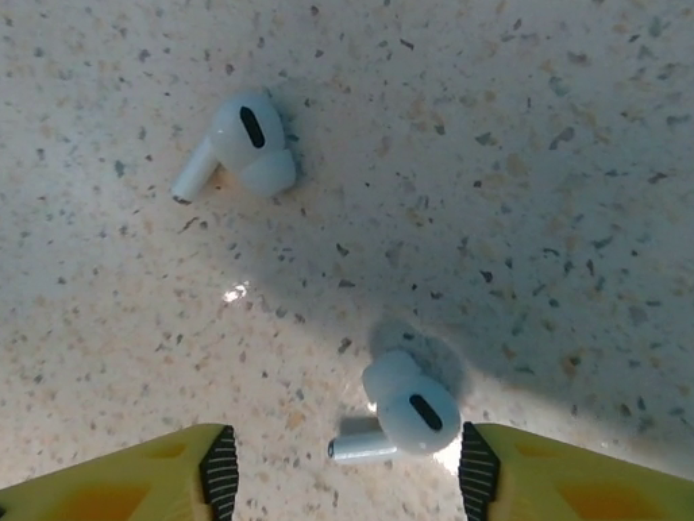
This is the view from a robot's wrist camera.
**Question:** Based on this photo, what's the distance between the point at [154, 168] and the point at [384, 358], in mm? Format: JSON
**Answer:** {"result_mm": 73}

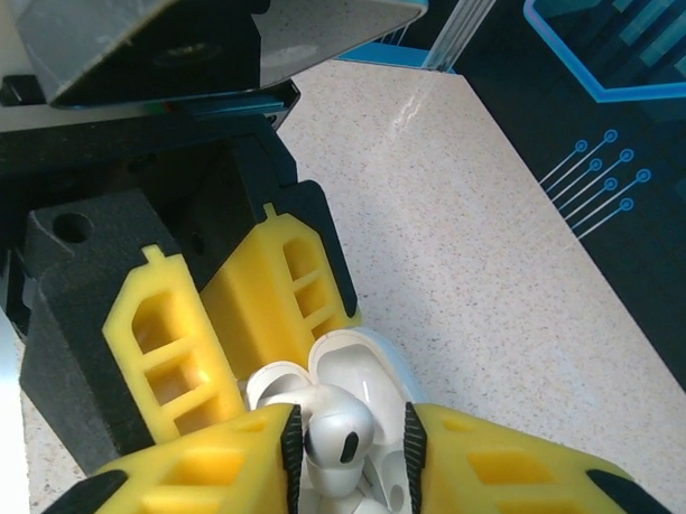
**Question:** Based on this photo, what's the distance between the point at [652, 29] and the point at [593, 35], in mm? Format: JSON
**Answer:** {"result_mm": 78}

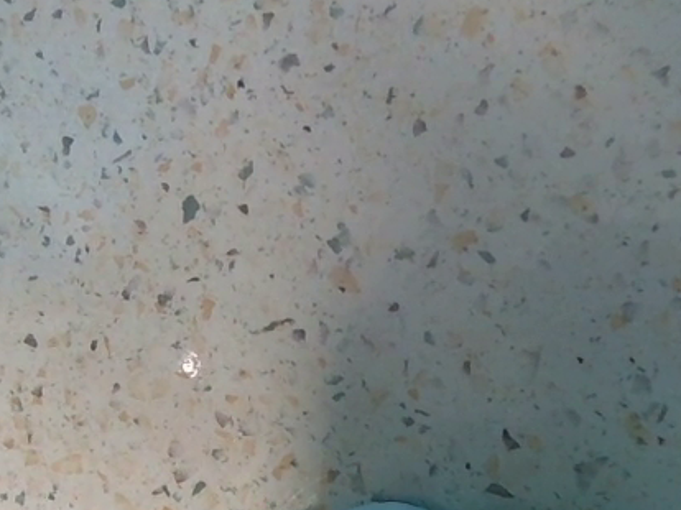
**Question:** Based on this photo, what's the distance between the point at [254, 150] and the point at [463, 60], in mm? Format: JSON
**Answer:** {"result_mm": 36}

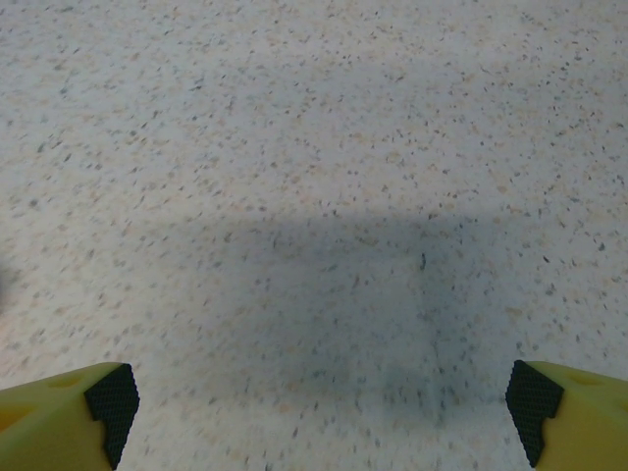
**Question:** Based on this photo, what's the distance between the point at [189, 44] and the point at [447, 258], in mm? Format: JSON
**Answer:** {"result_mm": 186}

